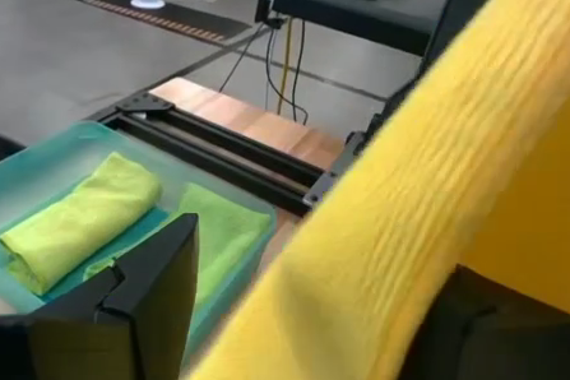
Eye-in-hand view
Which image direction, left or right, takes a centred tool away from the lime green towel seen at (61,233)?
right
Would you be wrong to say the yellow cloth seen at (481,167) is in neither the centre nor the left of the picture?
no
